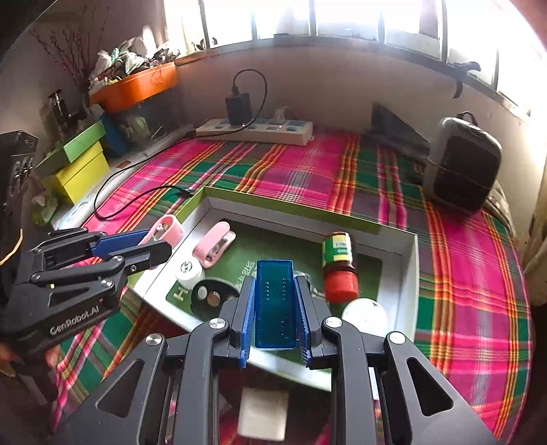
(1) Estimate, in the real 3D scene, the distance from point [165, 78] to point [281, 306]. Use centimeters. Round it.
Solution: 60 cm
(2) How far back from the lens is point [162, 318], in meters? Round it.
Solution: 0.17 m
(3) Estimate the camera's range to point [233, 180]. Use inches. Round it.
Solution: 12 in
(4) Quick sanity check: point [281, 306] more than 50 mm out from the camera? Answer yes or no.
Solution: Yes
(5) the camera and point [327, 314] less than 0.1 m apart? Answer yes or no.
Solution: Yes
